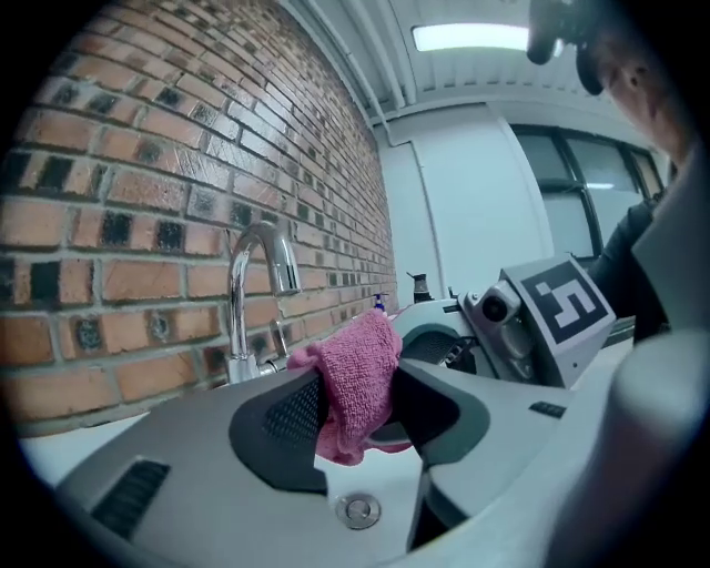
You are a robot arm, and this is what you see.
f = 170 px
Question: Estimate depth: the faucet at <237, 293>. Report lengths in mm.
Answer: 186

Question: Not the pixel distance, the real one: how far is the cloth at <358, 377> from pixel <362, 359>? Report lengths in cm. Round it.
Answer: 1

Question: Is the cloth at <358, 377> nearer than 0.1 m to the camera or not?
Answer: yes

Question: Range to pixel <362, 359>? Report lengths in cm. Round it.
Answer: 8

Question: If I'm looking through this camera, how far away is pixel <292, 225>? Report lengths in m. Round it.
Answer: 0.39

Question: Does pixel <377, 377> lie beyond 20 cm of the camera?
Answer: no

